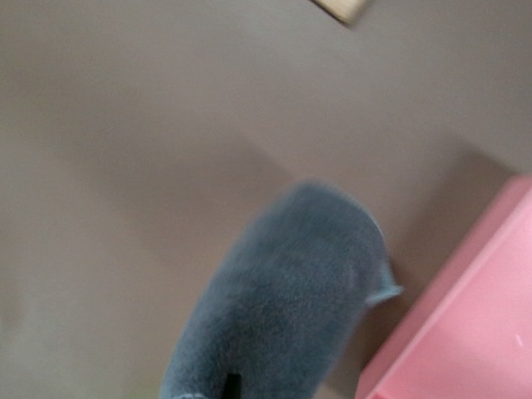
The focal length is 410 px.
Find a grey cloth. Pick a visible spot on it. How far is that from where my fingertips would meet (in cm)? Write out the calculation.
Where the fingertips would meet: pixel (222, 398), depth ≈ 16.4 cm
Grey cloth: pixel (276, 315), depth ≈ 17.1 cm
Ahead = object depth − fingertip depth = 17.1 − 16.4 = 0.7 cm
Right of the fingertips ≈ 2.2 cm
Down from the fingertips ≈ -3.2 cm
Total distance = √(ahead² + right² + down²) = √(0.7² + 2.2² + (-3.2)²) = 3.9 cm
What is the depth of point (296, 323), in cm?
17.7
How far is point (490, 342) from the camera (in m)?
0.466
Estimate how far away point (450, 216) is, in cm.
45.3
